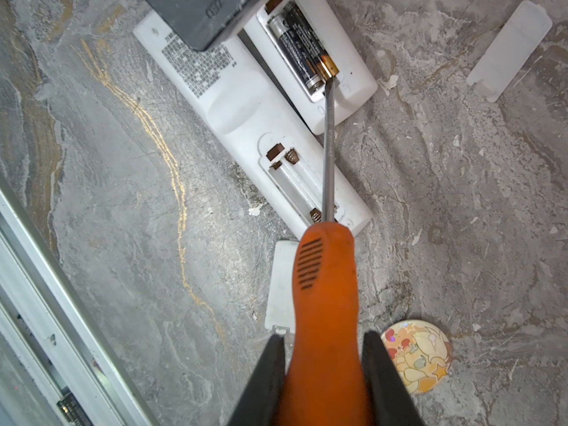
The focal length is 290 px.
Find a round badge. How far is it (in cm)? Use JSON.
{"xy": [418, 347], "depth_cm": 21.4}
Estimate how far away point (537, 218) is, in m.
0.211
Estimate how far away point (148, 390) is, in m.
0.224
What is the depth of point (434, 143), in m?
0.204
